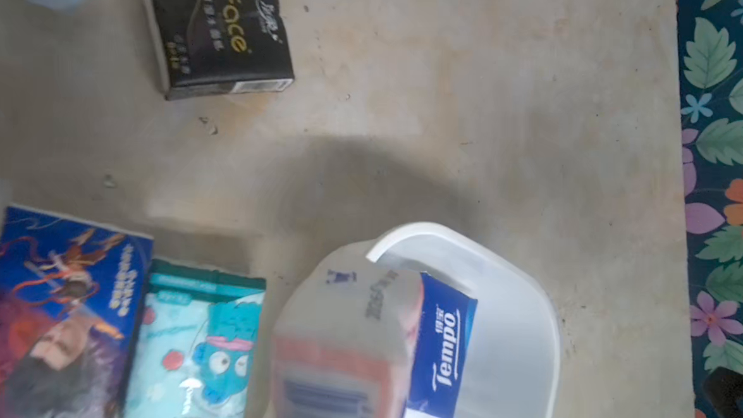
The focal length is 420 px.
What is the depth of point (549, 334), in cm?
24.8
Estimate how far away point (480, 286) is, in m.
0.254
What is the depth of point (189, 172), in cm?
21.0
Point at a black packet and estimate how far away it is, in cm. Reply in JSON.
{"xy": [215, 21], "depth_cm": 19.4}
